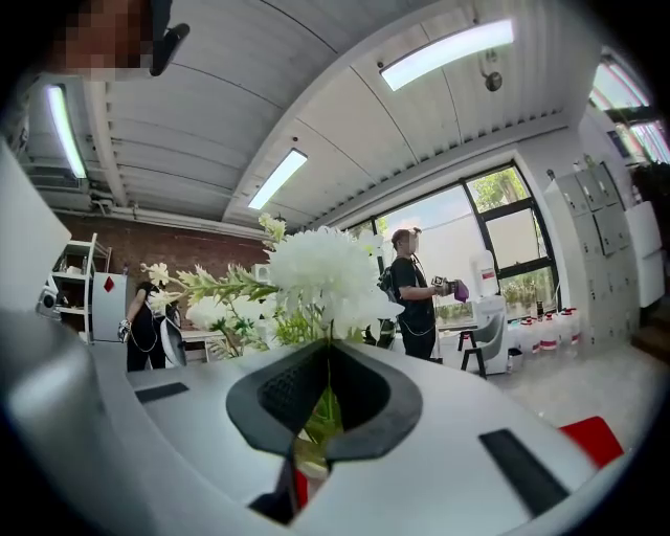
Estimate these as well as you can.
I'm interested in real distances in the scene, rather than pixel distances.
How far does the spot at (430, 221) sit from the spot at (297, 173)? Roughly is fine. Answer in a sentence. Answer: Between the spot at (297, 173) and the spot at (430, 221), the distance is 2.2 metres.
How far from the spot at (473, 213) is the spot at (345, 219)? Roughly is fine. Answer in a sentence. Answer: As the crow flies, the spot at (345, 219) to the spot at (473, 213) is 2.2 metres.
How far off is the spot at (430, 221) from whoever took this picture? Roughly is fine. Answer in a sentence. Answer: Measured from the camera, the spot at (430, 221) is 2.3 metres away.
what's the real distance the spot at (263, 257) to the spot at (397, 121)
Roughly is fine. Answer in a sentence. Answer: The estimated distance from the spot at (397, 121) to the spot at (263, 257) is 3.4 metres.
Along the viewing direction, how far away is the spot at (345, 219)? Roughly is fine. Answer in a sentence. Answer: From the lens, the spot at (345, 219) is about 3.1 metres away.
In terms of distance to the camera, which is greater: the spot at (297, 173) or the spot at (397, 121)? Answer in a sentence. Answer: Seen from the camera, of the spot at (297, 173) and the spot at (397, 121) the further one is the spot at (297, 173).
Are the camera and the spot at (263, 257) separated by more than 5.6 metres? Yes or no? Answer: no
